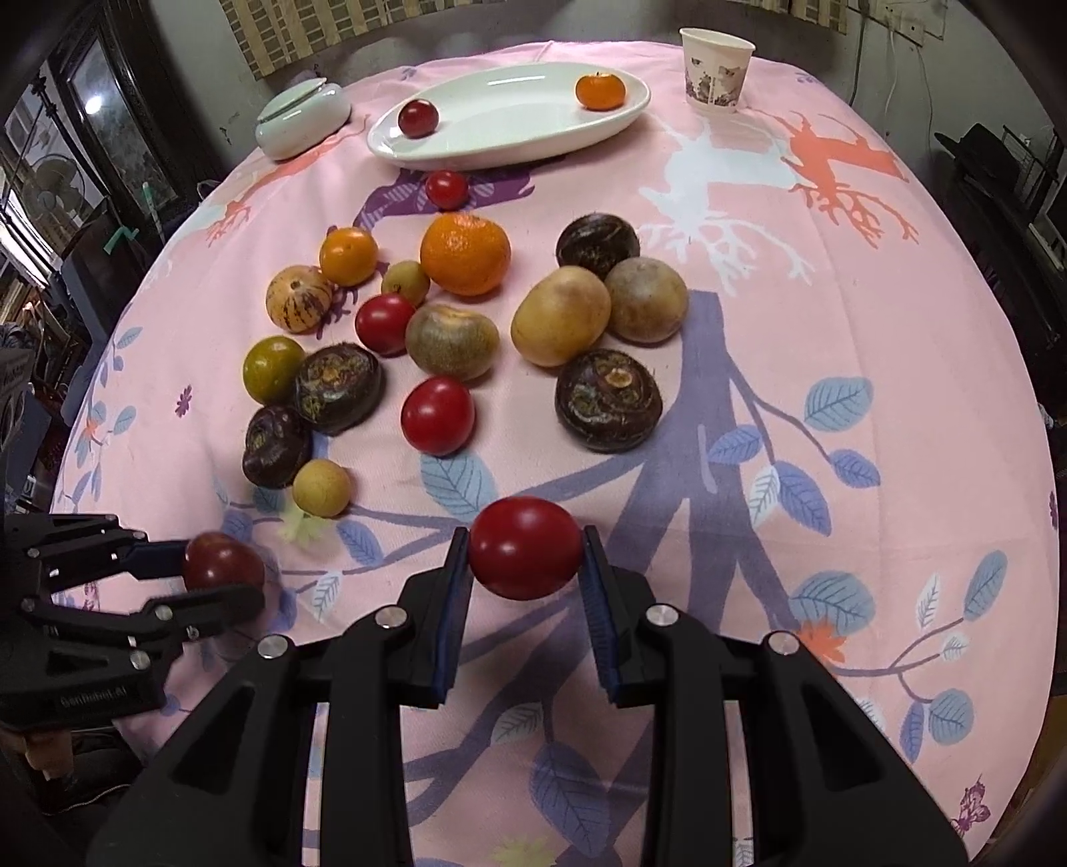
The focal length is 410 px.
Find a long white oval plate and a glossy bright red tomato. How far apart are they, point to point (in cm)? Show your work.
Long white oval plate: pixel (527, 144), depth ≈ 22.1 cm
Glossy bright red tomato: pixel (524, 547), depth ≈ 10.4 cm
Difference in the image plane ≈ 22.1 cm
Depth difference = 22.1 - 10.4 = 11.7 cm
Straight-line distance = √(difference in the image plane² + depth difference²) = √(22.1² + 11.7²) = 25.0 cm
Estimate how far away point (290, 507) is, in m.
0.176
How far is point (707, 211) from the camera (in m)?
0.212
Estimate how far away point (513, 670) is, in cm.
13.2
